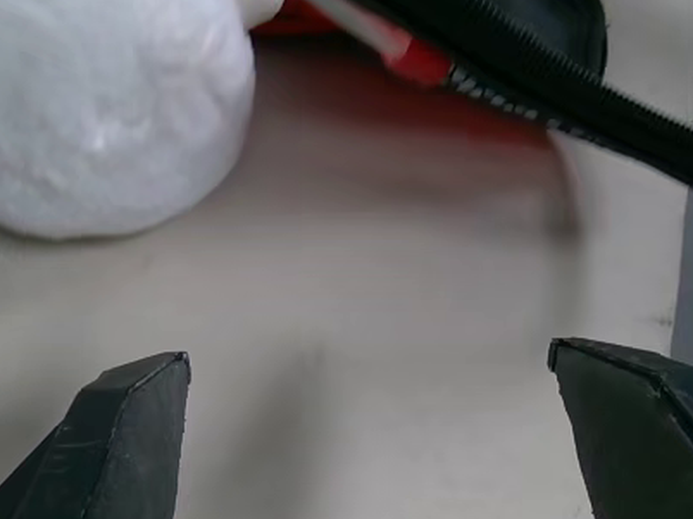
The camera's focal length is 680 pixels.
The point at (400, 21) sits 11.9 centimeters from the camera.
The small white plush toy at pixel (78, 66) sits 13.7 centimeters from the camera.
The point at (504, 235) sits 21.3 centimeters from the camera.
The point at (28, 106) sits 13.6 centimeters from the camera.
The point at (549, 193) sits 22.8 centimeters from the camera.
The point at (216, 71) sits 15.7 centimeters from the camera.
